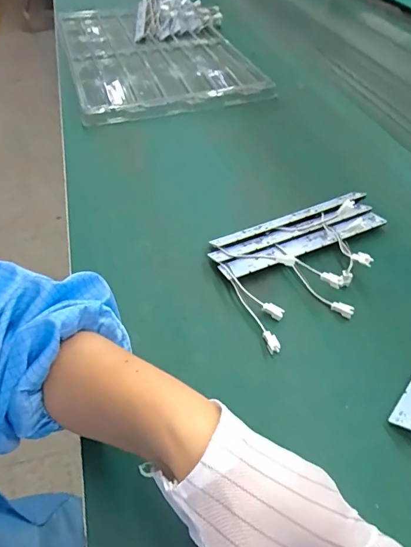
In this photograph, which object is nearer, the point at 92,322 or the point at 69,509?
the point at 92,322

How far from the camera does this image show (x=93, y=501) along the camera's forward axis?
270 millimetres

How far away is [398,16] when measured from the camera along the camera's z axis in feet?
3.22

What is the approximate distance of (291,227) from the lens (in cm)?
44.3

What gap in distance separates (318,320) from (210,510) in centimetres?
22.5

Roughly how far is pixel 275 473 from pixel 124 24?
1.00 metres

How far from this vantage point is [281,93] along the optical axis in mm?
669

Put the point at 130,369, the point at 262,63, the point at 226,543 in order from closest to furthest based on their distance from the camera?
the point at 226,543, the point at 130,369, the point at 262,63

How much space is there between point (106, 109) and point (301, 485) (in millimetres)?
573

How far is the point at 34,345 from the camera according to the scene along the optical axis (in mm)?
244

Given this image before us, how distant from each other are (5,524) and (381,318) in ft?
1.39

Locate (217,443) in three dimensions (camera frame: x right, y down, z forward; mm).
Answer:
(6, 81, 195)

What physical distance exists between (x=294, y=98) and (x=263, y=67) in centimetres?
11.8

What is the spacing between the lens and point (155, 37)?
0.84 m

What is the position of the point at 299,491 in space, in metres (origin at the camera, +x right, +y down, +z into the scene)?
(0.044, 0.103, 0.196)

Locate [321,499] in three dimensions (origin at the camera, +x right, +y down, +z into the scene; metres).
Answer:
(0.055, 0.108, 0.198)

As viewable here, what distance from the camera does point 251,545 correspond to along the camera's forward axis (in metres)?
0.19

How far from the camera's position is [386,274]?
1.356 feet

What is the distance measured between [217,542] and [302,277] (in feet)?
0.84

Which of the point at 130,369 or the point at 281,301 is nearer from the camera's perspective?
the point at 130,369

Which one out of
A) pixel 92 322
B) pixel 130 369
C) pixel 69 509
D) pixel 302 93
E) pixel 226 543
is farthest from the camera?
pixel 302 93

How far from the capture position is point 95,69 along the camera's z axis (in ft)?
2.50

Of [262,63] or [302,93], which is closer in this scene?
[302,93]
